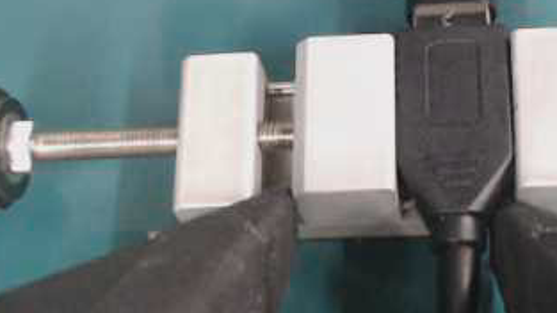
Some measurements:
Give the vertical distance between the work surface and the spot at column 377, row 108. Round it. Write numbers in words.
Two centimetres
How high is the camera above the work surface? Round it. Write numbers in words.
Eighteen centimetres
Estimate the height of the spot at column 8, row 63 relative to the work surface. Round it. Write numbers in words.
Zero centimetres
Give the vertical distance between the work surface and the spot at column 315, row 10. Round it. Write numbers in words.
Zero centimetres
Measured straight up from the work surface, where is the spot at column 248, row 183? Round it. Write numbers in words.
Two centimetres
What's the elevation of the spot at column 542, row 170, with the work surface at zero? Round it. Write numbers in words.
Two centimetres
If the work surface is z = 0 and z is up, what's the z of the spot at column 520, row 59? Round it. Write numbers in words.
Two centimetres
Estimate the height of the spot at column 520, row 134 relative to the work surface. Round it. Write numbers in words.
Two centimetres
